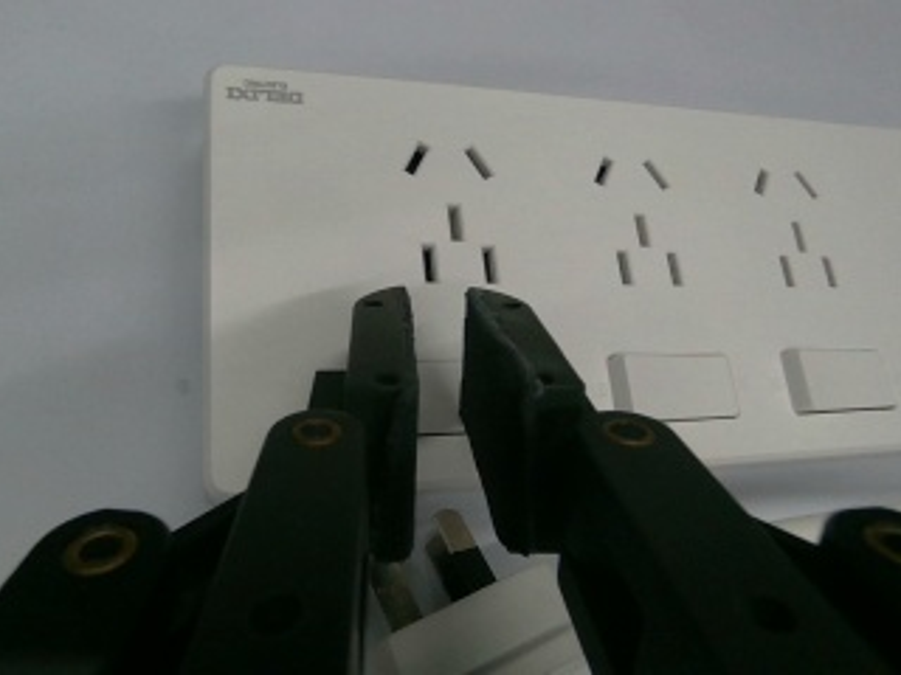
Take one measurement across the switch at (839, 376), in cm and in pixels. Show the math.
True size ~ 1.4 cm
Opposite edges: (839, 350), (839, 412)
Apparent size = 412 - 350 = 62 px
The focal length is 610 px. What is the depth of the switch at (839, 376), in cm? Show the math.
Distance = focal length * true size / apparent size = 610 * 1.4 / 62 = 13.8 cm
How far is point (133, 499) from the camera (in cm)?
11.7
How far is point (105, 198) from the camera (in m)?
0.133
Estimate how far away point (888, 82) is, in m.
0.209
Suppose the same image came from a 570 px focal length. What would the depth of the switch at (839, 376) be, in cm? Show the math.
Distance = focal length * true size / apparent size = 570 * 1.4 / 62 = 12.9 cm
